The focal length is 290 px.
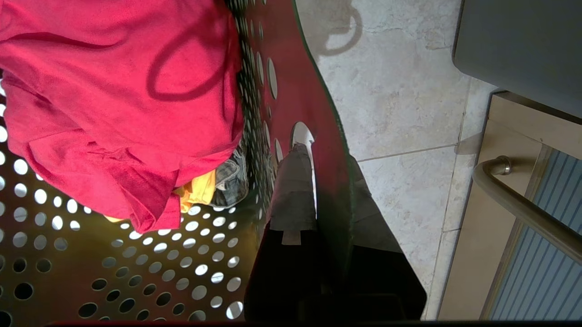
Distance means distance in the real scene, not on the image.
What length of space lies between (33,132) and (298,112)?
0.843 ft

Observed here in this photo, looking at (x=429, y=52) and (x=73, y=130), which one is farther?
(x=429, y=52)

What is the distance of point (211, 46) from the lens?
220mm

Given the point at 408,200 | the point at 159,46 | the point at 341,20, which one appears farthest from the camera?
the point at 408,200

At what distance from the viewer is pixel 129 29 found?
0.682 feet

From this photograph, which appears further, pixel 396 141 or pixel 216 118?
pixel 396 141

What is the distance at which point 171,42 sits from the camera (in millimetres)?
213

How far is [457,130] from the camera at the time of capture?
0.501 meters

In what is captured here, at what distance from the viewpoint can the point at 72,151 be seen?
0.842ft

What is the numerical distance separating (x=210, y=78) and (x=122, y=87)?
6.7 centimetres

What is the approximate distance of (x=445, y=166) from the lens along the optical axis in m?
0.532

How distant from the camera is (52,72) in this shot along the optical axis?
0.729 feet

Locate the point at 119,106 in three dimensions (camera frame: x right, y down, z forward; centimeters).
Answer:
(-13.4, -4.6, 22.9)

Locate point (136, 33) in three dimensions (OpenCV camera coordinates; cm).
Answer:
(-11.0, -9.3, 20.9)

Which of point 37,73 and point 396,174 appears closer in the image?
point 37,73

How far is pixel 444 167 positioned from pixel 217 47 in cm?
46.9

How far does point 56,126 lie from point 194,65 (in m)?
0.133

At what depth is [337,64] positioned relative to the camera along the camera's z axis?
41.7 cm

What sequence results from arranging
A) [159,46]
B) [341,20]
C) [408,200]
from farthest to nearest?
1. [408,200]
2. [341,20]
3. [159,46]

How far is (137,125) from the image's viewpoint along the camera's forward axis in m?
0.238

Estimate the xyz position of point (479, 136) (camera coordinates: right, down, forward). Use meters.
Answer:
(0.333, -0.048, 0.512)

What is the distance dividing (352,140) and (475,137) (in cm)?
22.8

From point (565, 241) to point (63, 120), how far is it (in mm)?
509
